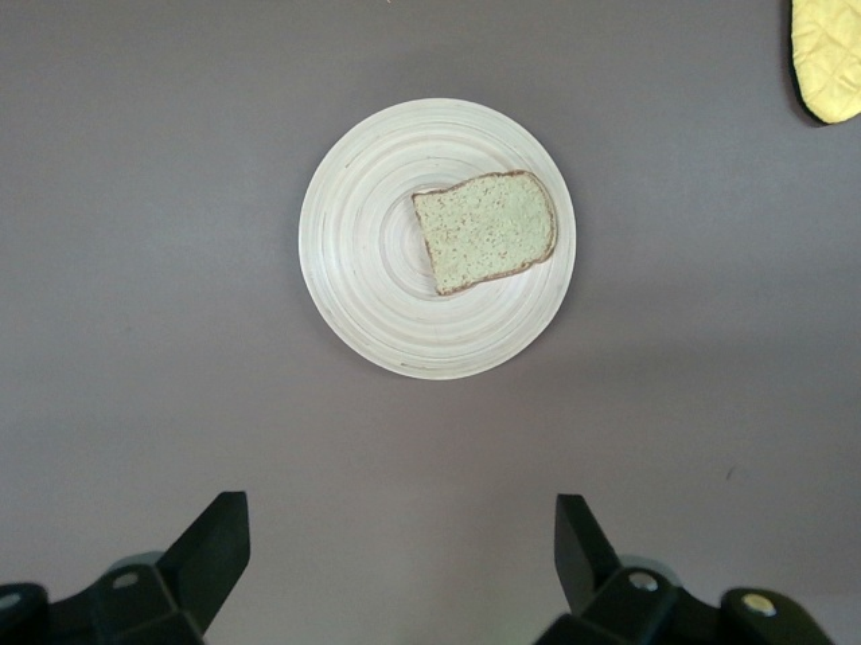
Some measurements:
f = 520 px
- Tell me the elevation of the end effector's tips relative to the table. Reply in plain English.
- The drop is 46.2 cm.
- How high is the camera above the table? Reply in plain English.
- It's 61.5 cm up.
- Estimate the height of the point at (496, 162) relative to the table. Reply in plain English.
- Its height is 2.8 cm.
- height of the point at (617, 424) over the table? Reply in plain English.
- Its height is 0.0 cm.
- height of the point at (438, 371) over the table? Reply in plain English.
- Its height is 2.9 cm.
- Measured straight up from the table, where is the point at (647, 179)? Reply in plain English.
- It's 0.0 cm up.
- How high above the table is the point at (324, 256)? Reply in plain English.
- It's 2.9 cm up.
